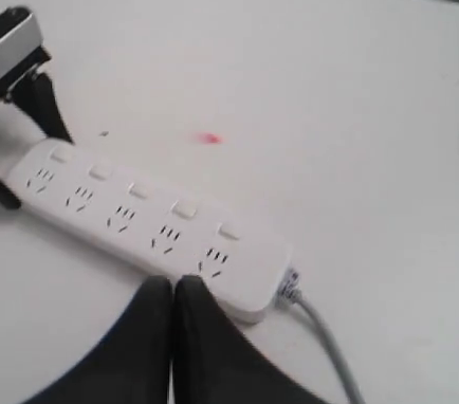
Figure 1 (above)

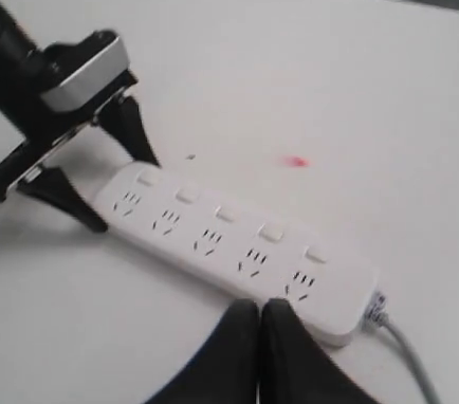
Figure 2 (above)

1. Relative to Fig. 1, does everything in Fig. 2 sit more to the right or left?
Right
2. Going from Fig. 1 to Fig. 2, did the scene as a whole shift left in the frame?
No
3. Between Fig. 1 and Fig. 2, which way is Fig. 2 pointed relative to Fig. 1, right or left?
Left
